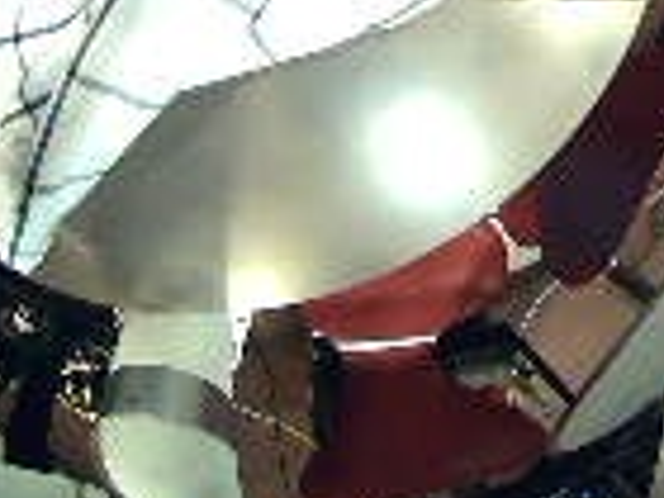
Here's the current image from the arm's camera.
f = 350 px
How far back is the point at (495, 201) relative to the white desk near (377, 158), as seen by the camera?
Approx. 1.7 in

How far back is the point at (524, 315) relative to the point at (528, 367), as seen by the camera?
Approx. 24.0 in

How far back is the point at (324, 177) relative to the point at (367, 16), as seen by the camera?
Approx. 3.2 in

